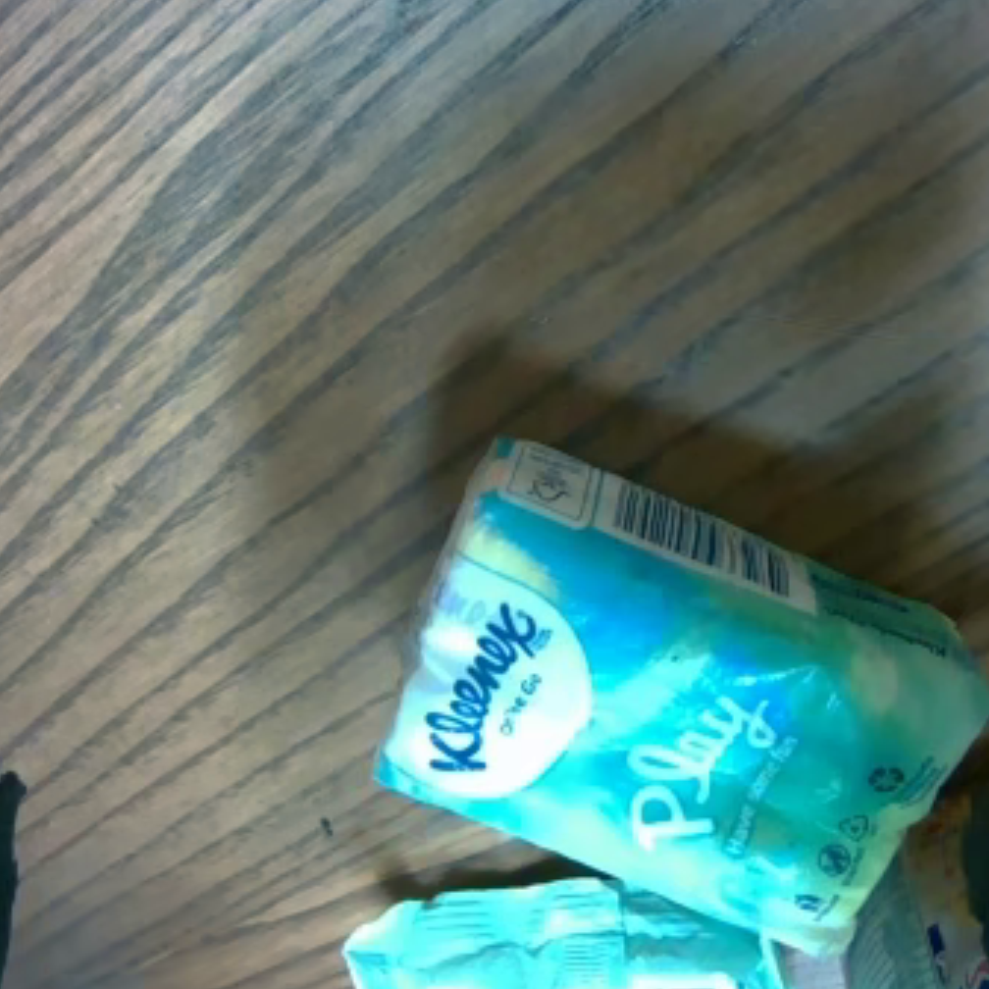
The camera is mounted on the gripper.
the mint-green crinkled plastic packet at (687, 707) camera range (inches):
5.0
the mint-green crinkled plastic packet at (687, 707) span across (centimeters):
7.3
